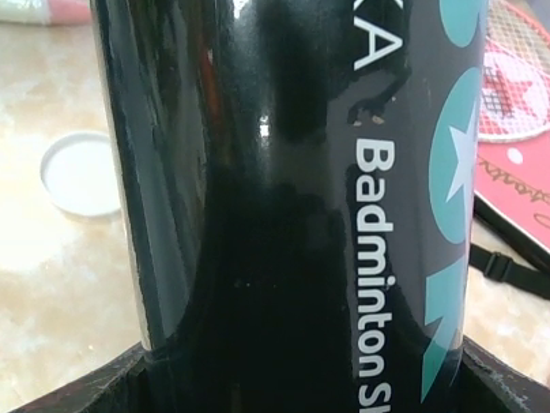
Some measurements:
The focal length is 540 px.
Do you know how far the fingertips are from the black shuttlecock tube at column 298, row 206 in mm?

The black shuttlecock tube at column 298, row 206 is 78 millimetres away.

